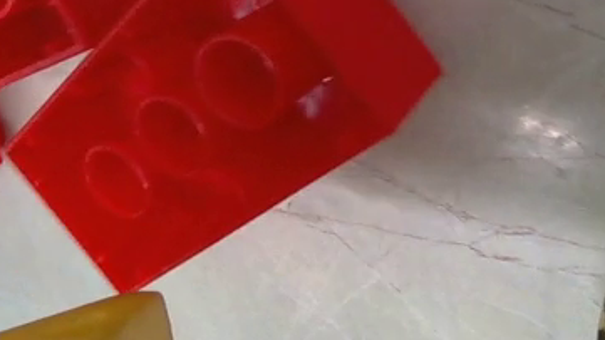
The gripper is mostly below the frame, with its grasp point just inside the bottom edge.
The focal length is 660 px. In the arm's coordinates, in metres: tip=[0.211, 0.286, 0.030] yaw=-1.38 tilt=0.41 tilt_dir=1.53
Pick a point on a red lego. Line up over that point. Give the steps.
Red lego: pixel (267, 59)
Going straight down, the gripper lands at: (426, 252)
Offset right in the picture ≈ -0.013 m
Offset up in the picture ≈ 0.040 m
Picture right, in the arm's axes = (cos(yaw), sin(yaw)) = (cos(-1.38), sin(-1.38)) = (0.190, -0.982)
Picture up, in the arm's axes = (-sin(yaw), cos(yaw)) = (0.982, 0.190)
Move = offset right · picture right + offset up · picture up = -0.013 · (0.190, -0.982) + 0.040 · (0.982, 0.190) = (0.037, 0.020) m
Target = tip + move = (0.211, 0.286) + (0.037, 0.020) = (0.248, 0.306) m
Distance to move = √(0.037² + 0.020²) = 0.042 m
Lined up before moving (within 0.02 m)? 0.042 ≥ 0.02, so no
